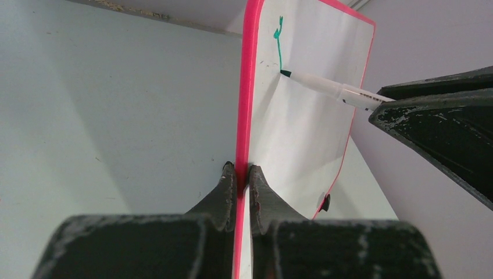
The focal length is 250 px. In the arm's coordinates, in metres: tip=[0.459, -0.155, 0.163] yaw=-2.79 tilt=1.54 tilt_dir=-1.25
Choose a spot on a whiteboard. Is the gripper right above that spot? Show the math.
Whiteboard: pixel (302, 133)
Going straight down, the gripper lands at: (141, 234)
Gap right in the picture: about 0.058 m
Gap up in the picture: about 0.057 m
Picture right, in the arm's axes = (cos(yaw), sin(yaw)) = (cos(-2.79), sin(-2.79)) = (-0.939, -0.344)
Picture up, in the arm's axes = (-sin(yaw), cos(yaw)) = (0.344, -0.939)
Move = gap right * picture right + gap up * picture up = 0.058 * (-0.939, -0.344) + 0.057 * (0.344, -0.939) = (-0.035, -0.073) m
Goal = tip + move = (0.459, -0.155) + (-0.035, -0.073) = (0.424, -0.228) m
Distance to move = sqrt((-0.035)^2 + (-0.073)^2) = 0.081 m
Lined up (within 0.02 m)? 0.081 >= 0.02, so no
